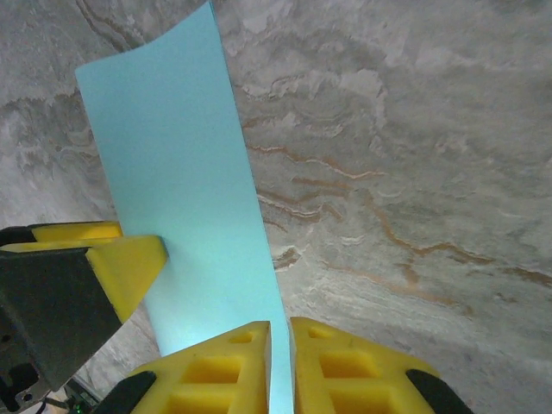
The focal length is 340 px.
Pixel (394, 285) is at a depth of 4.2 inches.
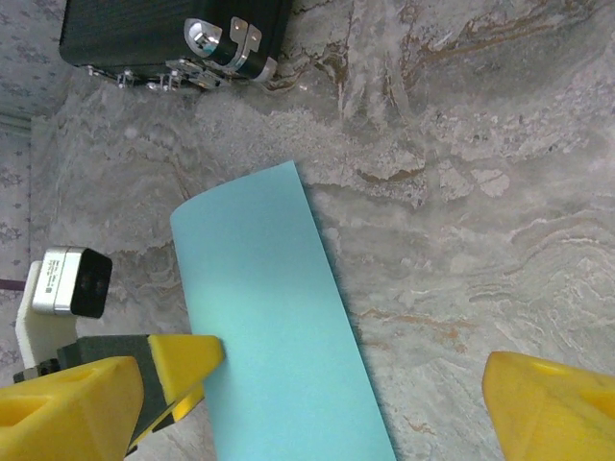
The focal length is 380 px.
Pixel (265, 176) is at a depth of 9.9 inches.
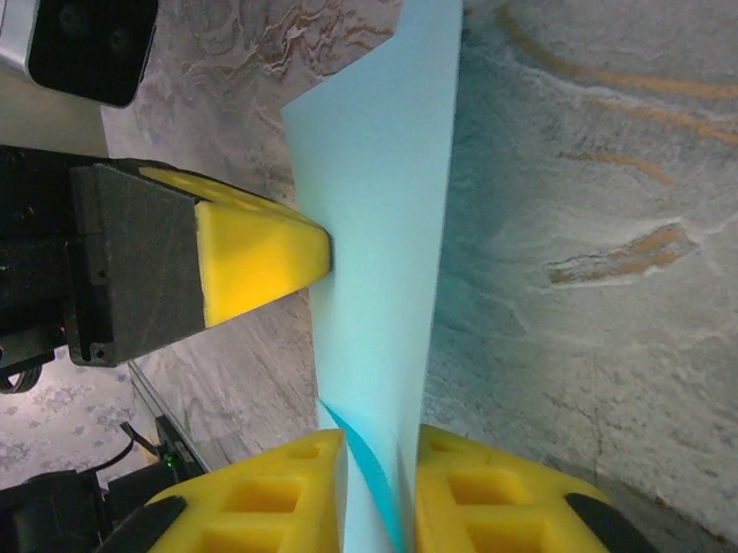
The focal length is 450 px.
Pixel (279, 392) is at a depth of 8.2 inches.
